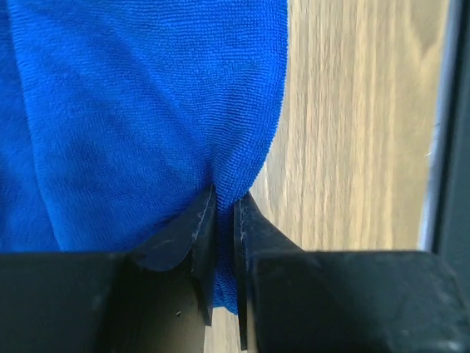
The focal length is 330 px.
The TCP must translate sideways to align with the blue towel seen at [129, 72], by 4 centimetres left.
In the gripper's forward direction, the gap from the tips to the blue towel measures 3 centimetres.
